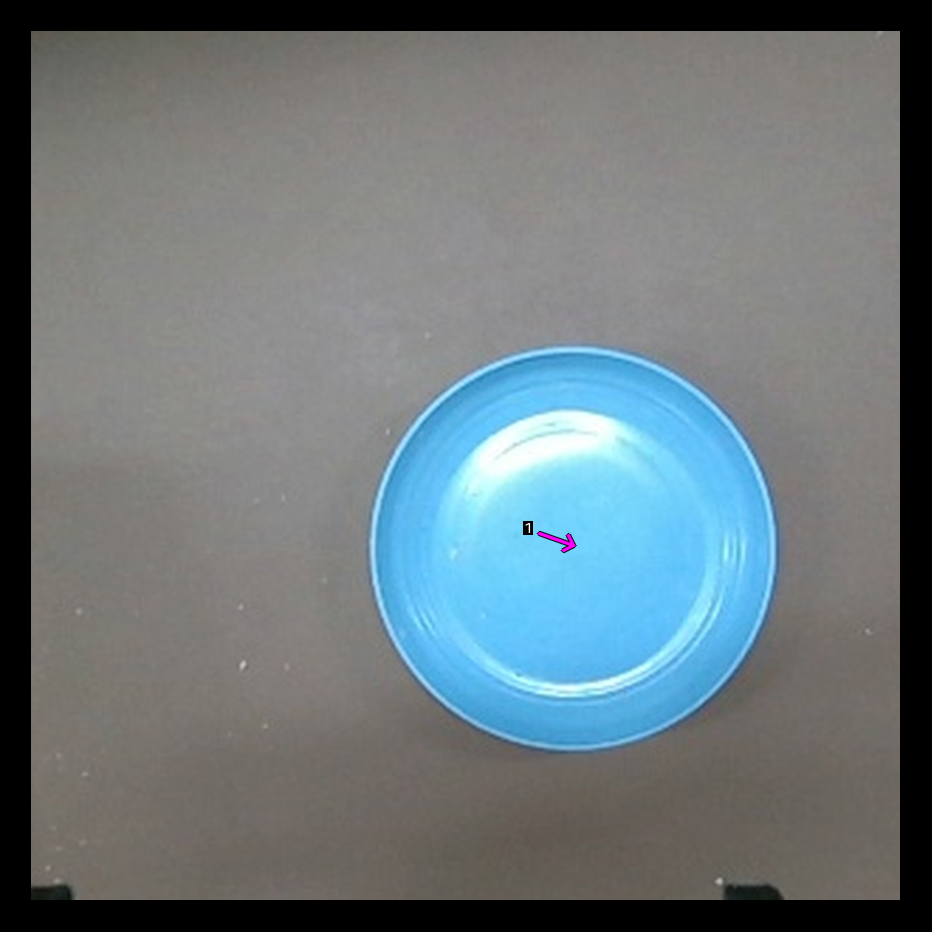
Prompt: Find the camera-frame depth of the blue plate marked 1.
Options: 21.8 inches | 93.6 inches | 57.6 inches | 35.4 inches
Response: 21.8 inches

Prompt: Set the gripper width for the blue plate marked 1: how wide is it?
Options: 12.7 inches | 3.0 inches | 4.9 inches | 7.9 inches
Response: 7.9 inches

